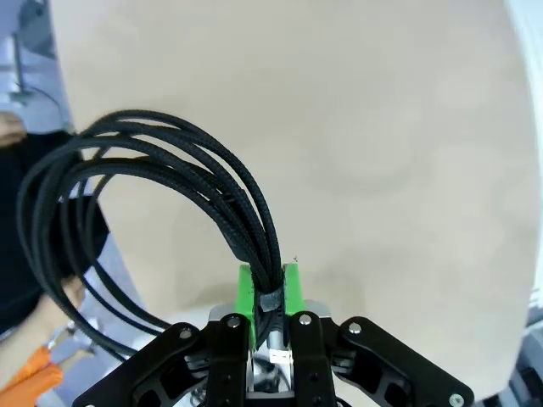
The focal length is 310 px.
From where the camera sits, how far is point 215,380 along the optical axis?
0.076 metres

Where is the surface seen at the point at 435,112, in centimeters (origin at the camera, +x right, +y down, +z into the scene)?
(18.3, -10.6, 29.5)

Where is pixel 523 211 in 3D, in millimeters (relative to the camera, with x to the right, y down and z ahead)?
(338, 4, 312)

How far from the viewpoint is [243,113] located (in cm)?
32.3

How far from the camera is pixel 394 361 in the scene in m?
0.082

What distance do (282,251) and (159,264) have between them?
0.173 metres

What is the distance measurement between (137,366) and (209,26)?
13.08 inches

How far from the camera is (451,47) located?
0.882 ft

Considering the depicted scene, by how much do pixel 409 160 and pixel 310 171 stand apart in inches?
4.43

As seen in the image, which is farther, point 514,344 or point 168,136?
point 514,344

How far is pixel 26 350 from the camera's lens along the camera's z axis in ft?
1.305

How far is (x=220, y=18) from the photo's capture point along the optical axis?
0.292 m

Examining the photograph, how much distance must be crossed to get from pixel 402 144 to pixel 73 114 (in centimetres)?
42.0

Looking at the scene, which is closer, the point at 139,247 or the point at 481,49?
the point at 481,49

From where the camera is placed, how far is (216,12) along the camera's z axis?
0.290 meters

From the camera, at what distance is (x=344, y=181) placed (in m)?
0.334

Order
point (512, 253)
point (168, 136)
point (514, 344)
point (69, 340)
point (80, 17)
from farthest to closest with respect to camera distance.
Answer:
point (69, 340)
point (514, 344)
point (512, 253)
point (80, 17)
point (168, 136)
